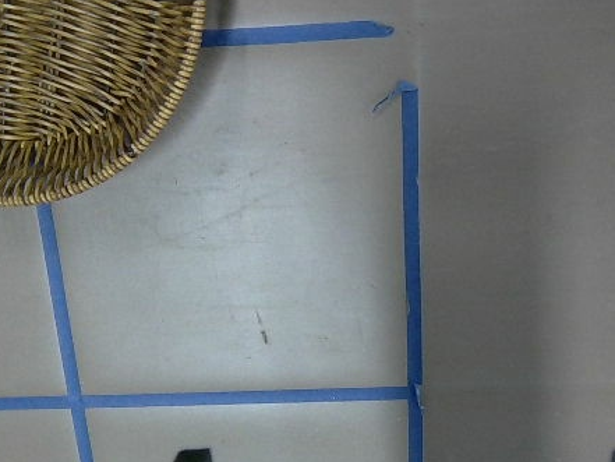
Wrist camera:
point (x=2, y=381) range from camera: 46.3 cm
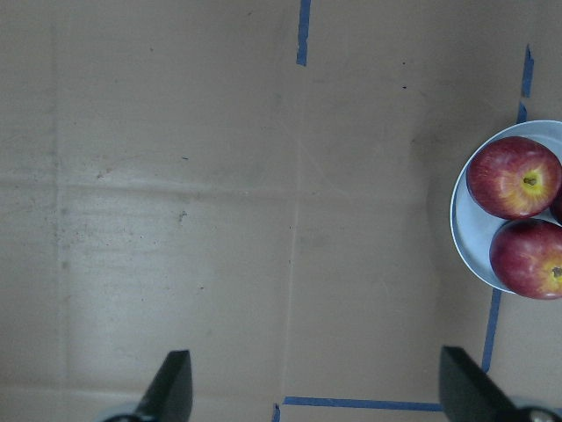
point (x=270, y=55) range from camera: 41.4 cm
